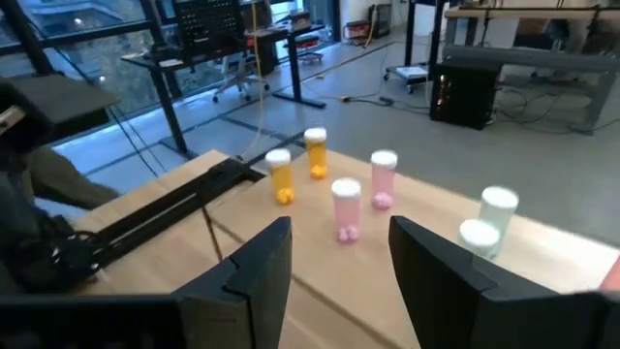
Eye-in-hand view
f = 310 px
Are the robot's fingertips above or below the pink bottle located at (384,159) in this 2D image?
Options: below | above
below
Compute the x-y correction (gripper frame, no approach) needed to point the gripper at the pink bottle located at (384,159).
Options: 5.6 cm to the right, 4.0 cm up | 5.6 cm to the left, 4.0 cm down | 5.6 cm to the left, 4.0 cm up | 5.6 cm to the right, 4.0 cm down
5.6 cm to the right, 4.0 cm down
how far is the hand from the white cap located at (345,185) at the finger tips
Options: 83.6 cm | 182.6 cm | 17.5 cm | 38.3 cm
17.5 cm
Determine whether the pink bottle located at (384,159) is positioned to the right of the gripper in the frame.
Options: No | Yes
Yes
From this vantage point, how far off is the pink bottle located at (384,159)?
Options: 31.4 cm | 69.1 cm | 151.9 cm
31.4 cm
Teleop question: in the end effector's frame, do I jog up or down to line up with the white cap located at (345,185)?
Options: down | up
down
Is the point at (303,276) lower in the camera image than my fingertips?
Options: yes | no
yes
